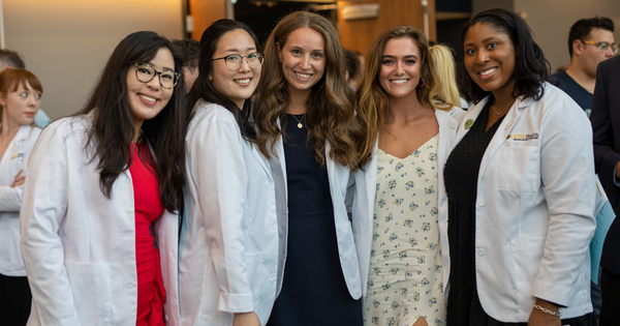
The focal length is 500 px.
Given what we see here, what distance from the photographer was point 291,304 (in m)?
2.19

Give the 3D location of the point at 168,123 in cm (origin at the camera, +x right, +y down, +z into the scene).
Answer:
(-54, -15, 193)

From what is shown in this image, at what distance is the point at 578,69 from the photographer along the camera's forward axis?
13.4ft

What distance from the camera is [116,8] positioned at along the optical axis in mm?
4441

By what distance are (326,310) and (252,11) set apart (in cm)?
388

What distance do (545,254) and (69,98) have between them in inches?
154

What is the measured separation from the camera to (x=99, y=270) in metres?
1.68

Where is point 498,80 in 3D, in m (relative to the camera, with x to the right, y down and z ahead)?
(0.75, -0.33, 2.00)

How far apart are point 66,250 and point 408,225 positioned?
1.37 metres

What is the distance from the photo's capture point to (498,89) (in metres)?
2.08

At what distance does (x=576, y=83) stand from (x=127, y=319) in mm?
3781

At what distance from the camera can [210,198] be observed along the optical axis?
1.81m

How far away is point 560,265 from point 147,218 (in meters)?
1.47

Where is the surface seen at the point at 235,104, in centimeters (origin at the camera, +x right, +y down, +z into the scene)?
(-32, -25, 212)

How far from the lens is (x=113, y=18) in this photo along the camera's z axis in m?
4.43

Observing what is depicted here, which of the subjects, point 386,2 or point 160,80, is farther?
point 386,2

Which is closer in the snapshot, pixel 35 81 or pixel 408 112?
pixel 408 112

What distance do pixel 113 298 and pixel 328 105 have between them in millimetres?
1206

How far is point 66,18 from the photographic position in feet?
13.9

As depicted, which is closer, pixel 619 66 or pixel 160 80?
pixel 160 80

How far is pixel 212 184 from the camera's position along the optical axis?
181 centimetres

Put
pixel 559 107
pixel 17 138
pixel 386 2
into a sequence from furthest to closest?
pixel 386 2, pixel 17 138, pixel 559 107

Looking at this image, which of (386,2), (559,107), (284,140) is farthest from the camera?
(386,2)
